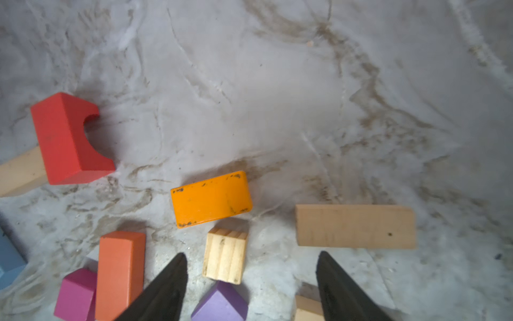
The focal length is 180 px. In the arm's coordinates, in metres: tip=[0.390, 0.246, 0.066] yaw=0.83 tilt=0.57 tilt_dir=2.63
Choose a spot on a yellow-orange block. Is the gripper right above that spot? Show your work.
Yellow-orange block: pixel (211, 198)
Going straight down, the gripper lands at: (259, 233)
Gap right in the image ≈ -0.034 m
Gap up in the image ≈ 0.026 m
Image right, in the arm's axes = (cos(yaw), sin(yaw)) = (cos(0.83), sin(0.83)) = (0.675, 0.738)
Image up, in the arm's axes = (-sin(yaw), cos(yaw)) = (-0.738, 0.675)
Move = gap right × image right + gap up × image up = -0.034 × (0.675, 0.738) + 0.026 × (-0.738, 0.675) = (-0.042, -0.008) m
Goal = tip + move = (0.390, 0.246) + (-0.042, -0.008) = (0.348, 0.238) m
Distance to move = √((-0.042)² + (-0.008)²) = 0.043 m
Lined up (within 0.02 m)? 0.043 ≥ 0.02, so no
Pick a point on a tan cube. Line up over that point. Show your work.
Tan cube: pixel (224, 255)
Going straight down, the gripper lands at: (259, 233)
Gap right in the image ≈ -0.023 m
Gap up in the image ≈ -0.012 m
Image right, in the arm's axes = (cos(yaw), sin(yaw)) = (cos(0.83), sin(0.83)) = (0.675, 0.738)
Image up, in the arm's axes = (-sin(yaw), cos(yaw)) = (-0.738, 0.675)
Move = gap right × image right + gap up × image up = -0.023 × (0.675, 0.738) + (-0.012) × (-0.738, 0.675) = (-0.007, -0.025) m
Goal = tip + move = (0.390, 0.246) + (-0.007, -0.025) = (0.383, 0.221) m
Distance to move = √((-0.007)² + (-0.025)²) = 0.026 m
Lined up to begin with (within 0.02 m)? 0.026 ≥ 0.02, so no
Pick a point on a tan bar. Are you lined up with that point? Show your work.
Tan bar: pixel (355, 225)
Going straight down, the gripper lands at: (259, 233)
Gap right in the image ≈ 0.066 m
Gap up in the image ≈ 0.010 m
Image right, in the arm's axes = (cos(yaw), sin(yaw)) = (cos(0.83), sin(0.83)) = (0.675, 0.738)
Image up, in the arm's axes = (-sin(yaw), cos(yaw)) = (-0.738, 0.675)
Move = gap right × image right + gap up × image up = 0.066 × (0.675, 0.738) + 0.010 × (-0.738, 0.675) = (0.037, 0.055) m
Goal = tip + move = (0.390, 0.246) + (0.037, 0.055) = (0.427, 0.301) m
Distance to move = √(0.037² + 0.055²) = 0.066 m
Lined up (within 0.02 m)? 0.066 ≥ 0.02, so no
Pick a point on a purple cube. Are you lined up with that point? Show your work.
Purple cube: pixel (220, 303)
Going straight down, the gripper lands at: (259, 233)
Gap right in the image ≈ -0.027 m
Gap up in the image ≈ -0.042 m
Image right, in the arm's axes = (cos(yaw), sin(yaw)) = (cos(0.83), sin(0.83)) = (0.675, 0.738)
Image up, in the arm's axes = (-sin(yaw), cos(yaw)) = (-0.738, 0.675)
Move = gap right × image right + gap up × image up = -0.027 × (0.675, 0.738) + (-0.042) × (-0.738, 0.675) = (0.013, -0.048) m
Goal = tip + move = (0.390, 0.246) + (0.013, -0.048) = (0.403, 0.198) m
Distance to move = √(0.013² + (-0.048)²) = 0.050 m
Lined up (within 0.02 m)? 0.050 ≥ 0.02, so no
